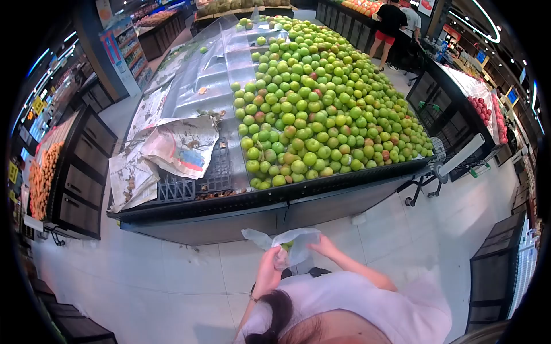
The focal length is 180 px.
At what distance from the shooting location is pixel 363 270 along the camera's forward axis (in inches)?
15.18

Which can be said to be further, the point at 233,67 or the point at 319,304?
the point at 233,67

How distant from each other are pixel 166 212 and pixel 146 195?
0.347 ft

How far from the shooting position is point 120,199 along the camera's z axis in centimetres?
49.1

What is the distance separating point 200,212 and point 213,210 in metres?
0.057

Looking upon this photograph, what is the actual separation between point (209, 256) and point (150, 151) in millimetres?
1079

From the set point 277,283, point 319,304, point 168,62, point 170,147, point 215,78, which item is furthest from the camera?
point 168,62

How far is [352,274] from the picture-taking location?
0.284 meters

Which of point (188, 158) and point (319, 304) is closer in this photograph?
point (319, 304)

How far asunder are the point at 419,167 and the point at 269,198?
0.716 metres

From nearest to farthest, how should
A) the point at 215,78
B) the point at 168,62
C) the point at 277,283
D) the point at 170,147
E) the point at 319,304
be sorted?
the point at 319,304, the point at 277,283, the point at 170,147, the point at 215,78, the point at 168,62

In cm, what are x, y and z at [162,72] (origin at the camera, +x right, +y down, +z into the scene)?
(-79.8, -72.5, 85.2)

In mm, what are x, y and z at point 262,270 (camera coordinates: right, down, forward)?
(-34, 204, 350)

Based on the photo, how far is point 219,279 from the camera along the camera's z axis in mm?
1175

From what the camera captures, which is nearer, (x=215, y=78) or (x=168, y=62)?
(x=215, y=78)

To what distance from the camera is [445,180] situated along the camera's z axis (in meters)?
0.550

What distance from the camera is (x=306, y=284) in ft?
0.899

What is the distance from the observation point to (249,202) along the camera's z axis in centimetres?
60.6

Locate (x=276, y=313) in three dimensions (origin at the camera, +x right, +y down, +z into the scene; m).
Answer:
(-0.003, 0.195, 0.199)

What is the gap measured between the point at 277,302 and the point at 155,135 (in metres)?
0.648

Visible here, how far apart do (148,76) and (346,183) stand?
332.2 cm

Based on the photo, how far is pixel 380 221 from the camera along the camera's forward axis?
4.318 feet

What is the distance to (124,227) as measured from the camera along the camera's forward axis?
1.884 ft
